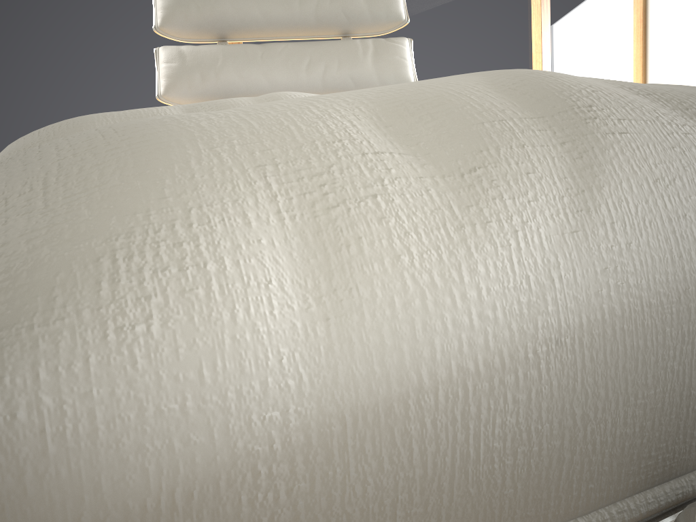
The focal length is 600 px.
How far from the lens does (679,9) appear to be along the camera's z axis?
3845 mm

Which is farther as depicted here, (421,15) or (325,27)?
(421,15)

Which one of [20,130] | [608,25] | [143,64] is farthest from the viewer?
[608,25]

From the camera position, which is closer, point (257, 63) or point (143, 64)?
point (257, 63)

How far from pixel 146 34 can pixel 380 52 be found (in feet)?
4.20

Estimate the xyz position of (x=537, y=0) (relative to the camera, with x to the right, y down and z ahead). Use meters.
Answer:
(1.05, -1.35, 3.34)

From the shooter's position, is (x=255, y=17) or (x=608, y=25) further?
(x=608, y=25)

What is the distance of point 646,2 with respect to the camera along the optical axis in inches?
152

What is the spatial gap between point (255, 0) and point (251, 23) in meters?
0.05

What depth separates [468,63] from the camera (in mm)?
3103

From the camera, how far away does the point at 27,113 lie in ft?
6.69

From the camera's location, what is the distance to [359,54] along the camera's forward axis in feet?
4.24

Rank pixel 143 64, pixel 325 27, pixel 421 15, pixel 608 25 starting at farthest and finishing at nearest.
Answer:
pixel 608 25 > pixel 421 15 > pixel 143 64 > pixel 325 27

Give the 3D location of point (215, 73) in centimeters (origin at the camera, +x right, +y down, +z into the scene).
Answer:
(-28, -35, 125)

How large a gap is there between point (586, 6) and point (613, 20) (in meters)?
0.27

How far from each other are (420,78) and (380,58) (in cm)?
171

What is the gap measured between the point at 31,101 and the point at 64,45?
226 mm

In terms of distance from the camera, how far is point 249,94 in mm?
1293

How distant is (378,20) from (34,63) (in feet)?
4.34

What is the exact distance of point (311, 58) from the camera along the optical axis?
1286 mm

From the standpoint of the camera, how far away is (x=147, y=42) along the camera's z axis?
2.23 m

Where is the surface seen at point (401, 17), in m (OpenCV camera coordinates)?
(0.12, -0.51, 1.36)

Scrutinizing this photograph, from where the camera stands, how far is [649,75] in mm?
3899
